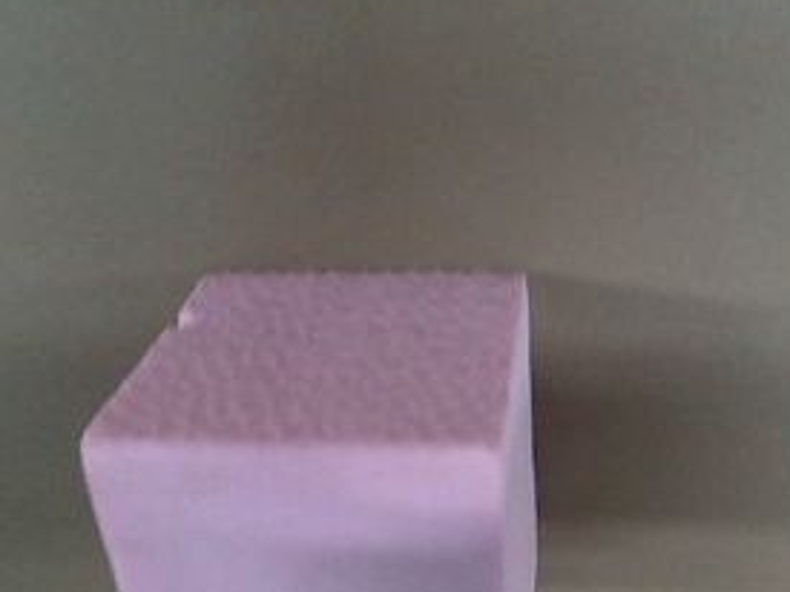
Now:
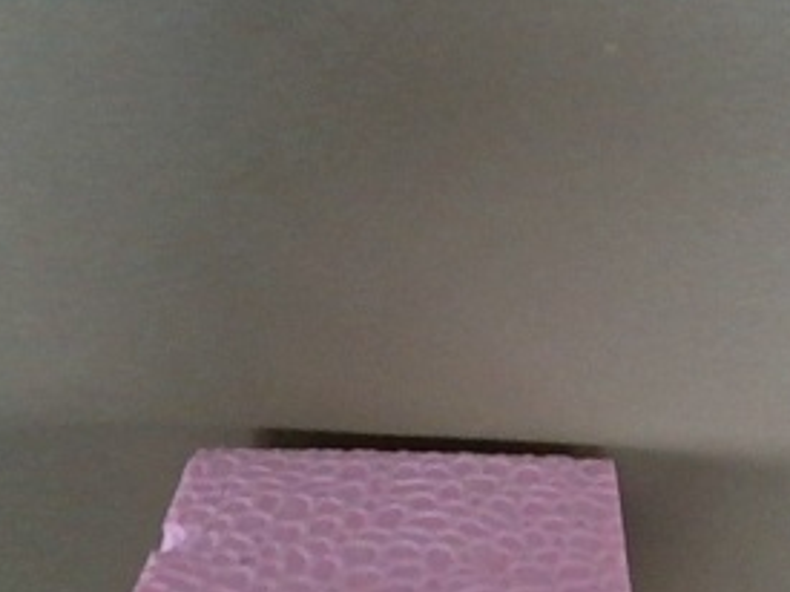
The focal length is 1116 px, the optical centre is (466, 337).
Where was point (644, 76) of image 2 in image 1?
out of view
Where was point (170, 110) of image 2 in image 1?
[74, 2]
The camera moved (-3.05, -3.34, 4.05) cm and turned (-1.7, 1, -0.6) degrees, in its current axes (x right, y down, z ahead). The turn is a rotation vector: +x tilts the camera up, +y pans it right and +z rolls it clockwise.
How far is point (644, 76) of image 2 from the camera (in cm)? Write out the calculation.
In image 1: out of view, so can't triangulate
Depth by eye ~ 13.5 cm
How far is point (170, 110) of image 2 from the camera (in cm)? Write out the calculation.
In image 1: (74, 2)
Lens distortion: small
Without the rotation = (74, 2) rotated by (1.7, -1, 0.6) degrees = (52, -41)
Parallax in y = -41 - 110 = -151 px
Pixels from centre = -41 - 337 = -378 px
Depth = (focal length * move down - pixels from centre * move ahead) / parallax = (1116 * (-3.34) - (-378) * 4.05) / (-151) = (-3727.44 - (-1530.9)) / (-151) = -2196.54 / (-151) = 14.5 cm
